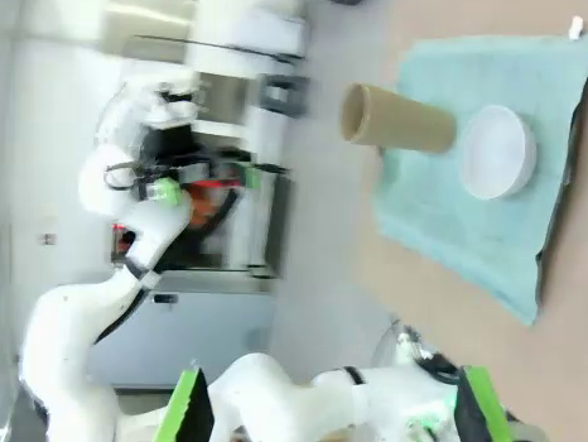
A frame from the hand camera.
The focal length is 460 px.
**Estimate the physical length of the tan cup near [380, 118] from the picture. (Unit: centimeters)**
16.7 centimeters

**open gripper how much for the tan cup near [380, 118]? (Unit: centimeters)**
7.2 centimeters

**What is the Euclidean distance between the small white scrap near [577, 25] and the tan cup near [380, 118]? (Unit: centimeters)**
28.2 centimeters

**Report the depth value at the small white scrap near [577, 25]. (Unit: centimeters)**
42.3 centimeters

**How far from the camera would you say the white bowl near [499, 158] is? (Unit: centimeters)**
53.0 centimeters

